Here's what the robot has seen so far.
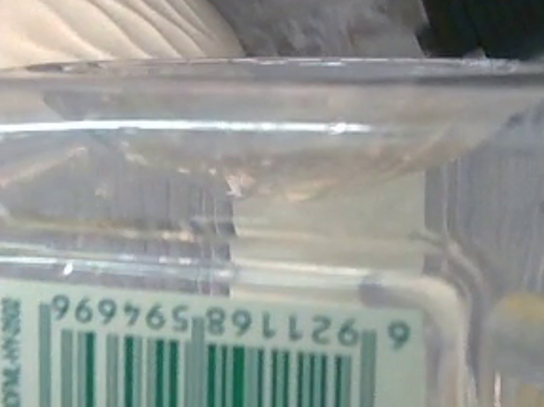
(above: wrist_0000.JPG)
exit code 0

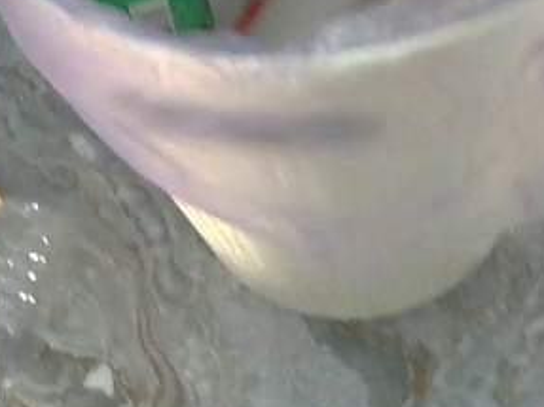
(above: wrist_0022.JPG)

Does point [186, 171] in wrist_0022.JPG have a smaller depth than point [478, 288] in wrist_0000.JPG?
No
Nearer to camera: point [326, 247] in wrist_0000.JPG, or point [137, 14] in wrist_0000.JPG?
point [326, 247] in wrist_0000.JPG
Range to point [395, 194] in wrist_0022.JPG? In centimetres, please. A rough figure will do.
24
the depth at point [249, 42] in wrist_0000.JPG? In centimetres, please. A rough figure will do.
41
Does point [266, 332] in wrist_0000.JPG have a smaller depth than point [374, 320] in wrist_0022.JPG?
Yes
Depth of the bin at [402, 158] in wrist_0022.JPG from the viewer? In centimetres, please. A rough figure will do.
23
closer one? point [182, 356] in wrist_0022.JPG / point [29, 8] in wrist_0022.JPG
point [29, 8] in wrist_0022.JPG
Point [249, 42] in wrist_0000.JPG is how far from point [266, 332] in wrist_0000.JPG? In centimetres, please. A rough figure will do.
37
